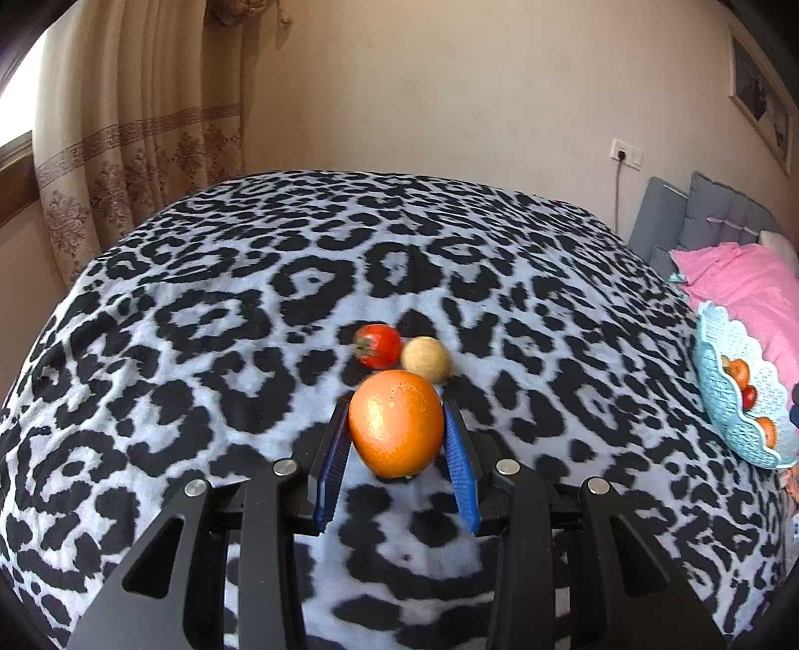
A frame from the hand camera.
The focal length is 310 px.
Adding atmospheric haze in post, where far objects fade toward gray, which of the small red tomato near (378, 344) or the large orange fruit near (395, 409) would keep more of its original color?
the large orange fruit
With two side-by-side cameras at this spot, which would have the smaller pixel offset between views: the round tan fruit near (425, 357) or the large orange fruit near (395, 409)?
the round tan fruit
